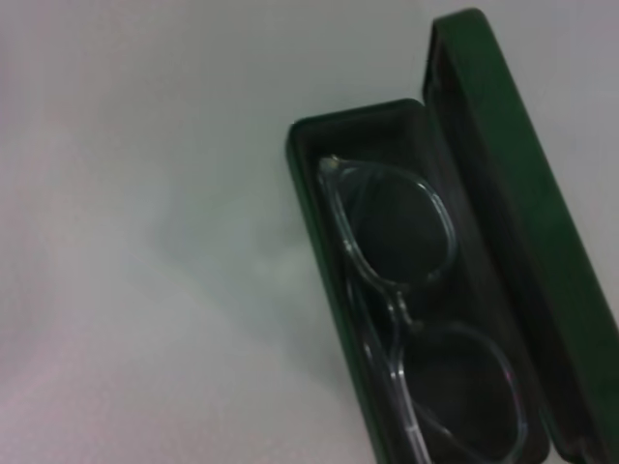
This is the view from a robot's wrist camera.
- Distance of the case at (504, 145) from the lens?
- 0.191 m.
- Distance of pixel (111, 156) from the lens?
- 0.256 m.
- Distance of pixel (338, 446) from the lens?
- 0.239 m.
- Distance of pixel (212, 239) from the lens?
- 0.253 m.
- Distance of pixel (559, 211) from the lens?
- 0.187 m.
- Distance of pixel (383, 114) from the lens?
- 0.263 m.
